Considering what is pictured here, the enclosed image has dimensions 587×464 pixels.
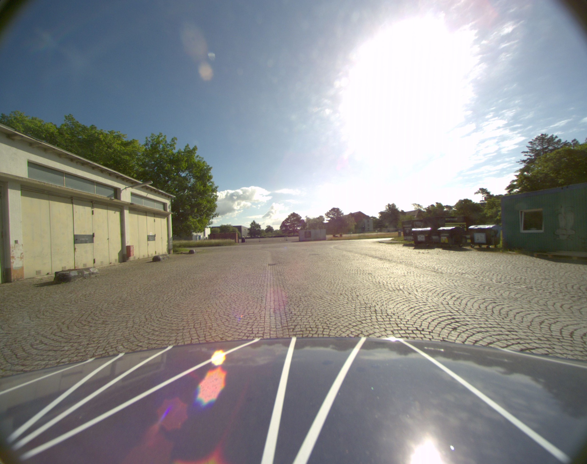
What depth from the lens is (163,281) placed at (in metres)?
7.94

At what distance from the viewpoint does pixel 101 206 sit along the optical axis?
12.0 meters

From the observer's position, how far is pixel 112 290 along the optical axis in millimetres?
6862

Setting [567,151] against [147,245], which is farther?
[567,151]

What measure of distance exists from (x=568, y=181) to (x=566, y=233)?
2117 centimetres

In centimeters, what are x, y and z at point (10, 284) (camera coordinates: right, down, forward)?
(-1041, 186, 756)

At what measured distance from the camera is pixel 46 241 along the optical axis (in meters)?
8.94

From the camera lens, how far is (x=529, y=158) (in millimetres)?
65006

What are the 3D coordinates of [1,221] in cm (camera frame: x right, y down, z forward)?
(-1063, -45, 746)

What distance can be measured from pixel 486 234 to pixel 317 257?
10.3m

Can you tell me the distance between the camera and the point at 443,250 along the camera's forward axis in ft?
44.3

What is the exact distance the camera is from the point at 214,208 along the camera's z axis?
27792 millimetres

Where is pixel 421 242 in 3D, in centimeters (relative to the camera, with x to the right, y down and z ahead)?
(1001, 68, 1627)

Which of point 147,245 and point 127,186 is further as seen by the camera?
point 147,245

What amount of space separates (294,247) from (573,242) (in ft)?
67.3

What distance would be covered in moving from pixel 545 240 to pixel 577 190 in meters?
2.41

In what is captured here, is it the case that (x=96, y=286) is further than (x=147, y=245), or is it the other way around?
(x=147, y=245)

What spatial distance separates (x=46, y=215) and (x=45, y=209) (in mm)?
262

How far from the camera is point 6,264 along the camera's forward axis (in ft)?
24.8

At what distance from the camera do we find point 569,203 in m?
9.02

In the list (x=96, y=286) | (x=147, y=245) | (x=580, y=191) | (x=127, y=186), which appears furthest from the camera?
(x=147, y=245)

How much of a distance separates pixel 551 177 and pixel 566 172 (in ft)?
11.6

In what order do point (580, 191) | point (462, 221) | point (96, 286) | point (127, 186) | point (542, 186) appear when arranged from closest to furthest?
point (96, 286) < point (580, 191) < point (127, 186) < point (462, 221) < point (542, 186)
